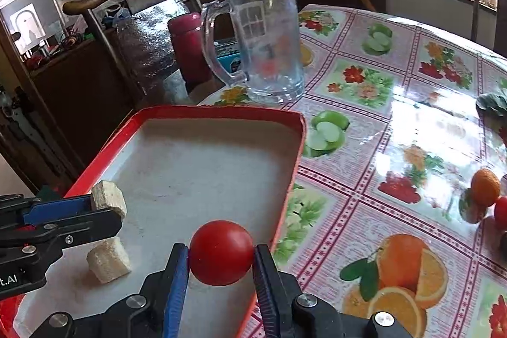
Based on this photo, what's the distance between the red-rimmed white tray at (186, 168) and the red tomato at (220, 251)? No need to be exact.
6in.
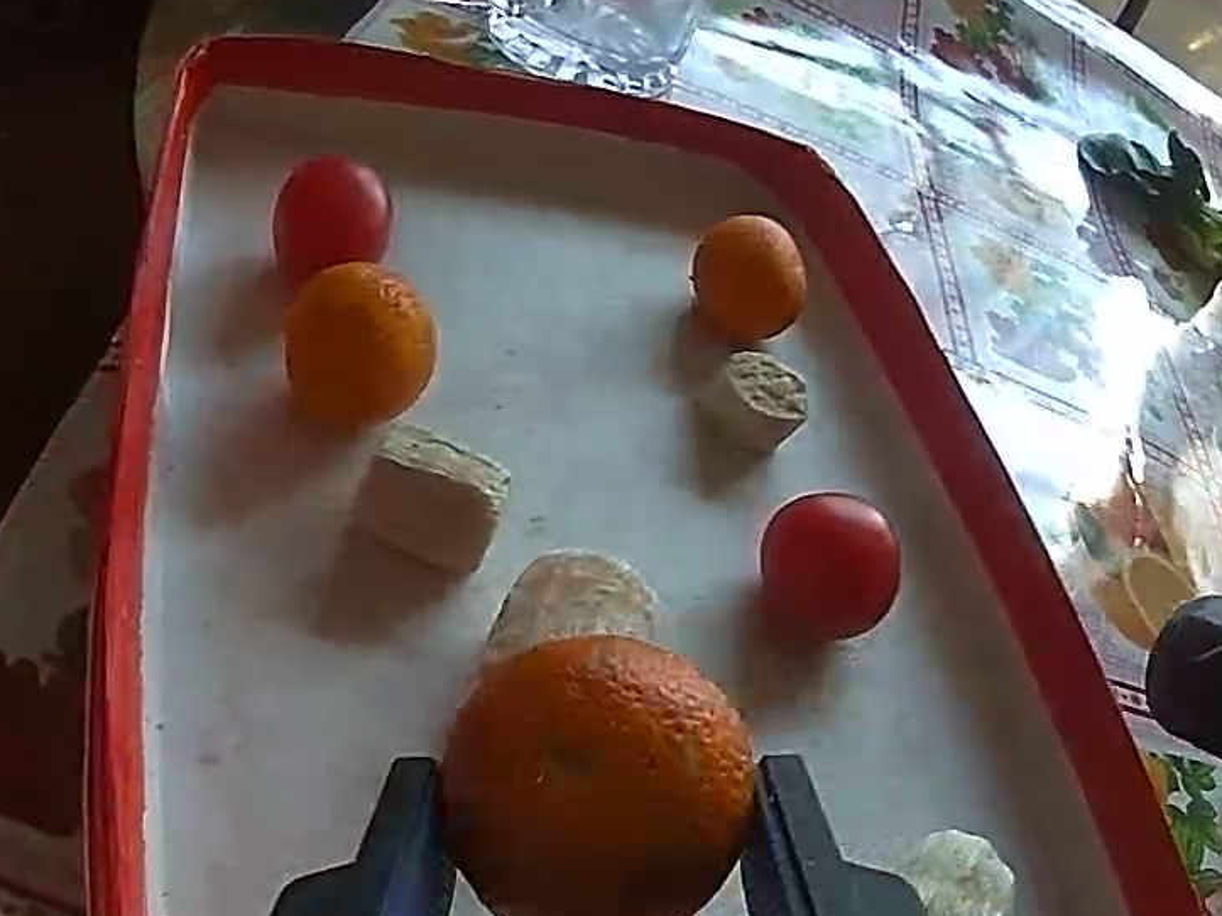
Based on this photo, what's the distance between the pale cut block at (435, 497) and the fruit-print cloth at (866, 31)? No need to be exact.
17in.
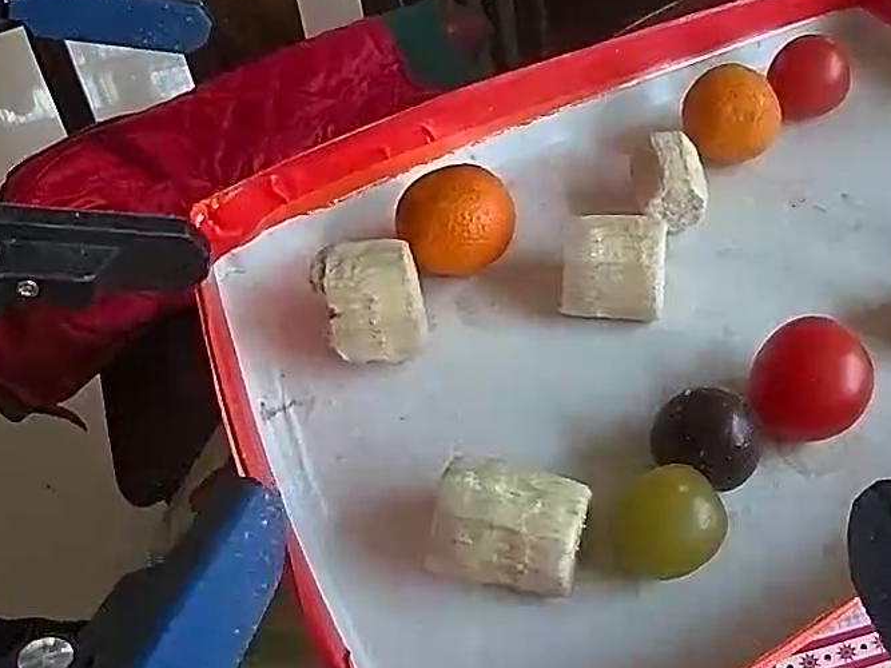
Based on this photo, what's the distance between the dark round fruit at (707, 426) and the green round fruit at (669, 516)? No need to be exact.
1in.
